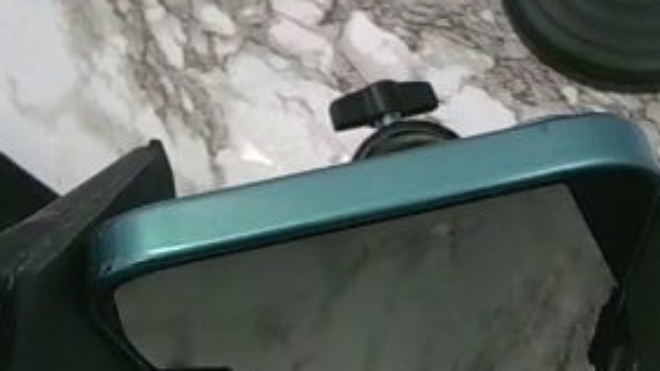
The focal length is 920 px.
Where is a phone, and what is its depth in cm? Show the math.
Position in the image: (388, 320)
Edges: (150, 368), (628, 273)
Size in the image = sqrt((628 - 150)^2 + (368 - 273)^2) = 487 px
Actual size ≈ 6.8 cm
Distance = focal length * actual size / size in the image = 920 * 6.8 / 487 = 12.8 cm
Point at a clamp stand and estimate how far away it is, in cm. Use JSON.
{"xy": [621, 10], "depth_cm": 36.3}
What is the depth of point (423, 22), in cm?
39.0
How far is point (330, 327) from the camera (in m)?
0.125
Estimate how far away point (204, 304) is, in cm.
11.1
